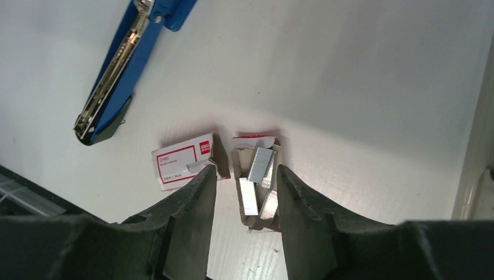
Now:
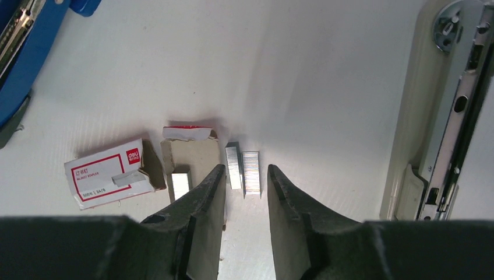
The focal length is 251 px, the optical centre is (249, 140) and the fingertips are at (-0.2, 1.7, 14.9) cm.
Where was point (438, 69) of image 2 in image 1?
out of view
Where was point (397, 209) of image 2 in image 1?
[471, 218]
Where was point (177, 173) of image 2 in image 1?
[244, 178]
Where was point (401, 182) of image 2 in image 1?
[476, 188]
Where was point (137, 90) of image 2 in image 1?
[211, 91]
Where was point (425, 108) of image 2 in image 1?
out of view
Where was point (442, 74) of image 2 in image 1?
out of view
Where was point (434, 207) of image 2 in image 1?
out of view
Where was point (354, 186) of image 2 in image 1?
[419, 190]
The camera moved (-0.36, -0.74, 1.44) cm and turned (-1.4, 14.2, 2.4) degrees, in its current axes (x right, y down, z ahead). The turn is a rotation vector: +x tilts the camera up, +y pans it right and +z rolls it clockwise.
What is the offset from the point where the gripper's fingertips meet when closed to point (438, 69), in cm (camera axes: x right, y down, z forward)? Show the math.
In image 1: out of view, so can't triangulate
Depth by eye: about 14.2 cm
Right of the camera: about 10.9 cm
Down from the camera: about -4.0 cm
From the fingertips = (right, down, depth) - fingertips = (10.9, -4.0, 14.2) - (-0.2, 1.7, 14.9) = (11.1, -5.7, -0.7) cm
Between the fingers? no
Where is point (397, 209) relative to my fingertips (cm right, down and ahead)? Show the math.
In image 1: (471, 218)
Lens distortion: small
With the camera's turn undone = (471, 218) rotated by (1.4, -14.2, -2.4) degrees = (380, 193)
Parallax in x = 380 - 397 = -17 px
Pixels from centre = 380 - 249 = 131 px
Depth = (focal length * move right - pixels from centre * move ahead) / parallax = (251 * (-0.36) - 131 * 1.44) / (-17) = (-90.36 - 188.64) / (-17) = -279 / (-17) = 16.4 cm
Right of the camera = (x - centre x) * depth / focal length = (397 - 249) * 16.4 / 251 = 9.7 cm
Down from the camera = (y - centre y) * depth / focal length = (209 - 140) * 16.4 / 251 = 4.5 cm
From the fingertips = (right, down, depth) - fingertips = (9.7, 4.5, 16.4) - (-0.2, 1.7, 14.9) = (9.9, 2.8, 1.5) cm
Between the fingers? no
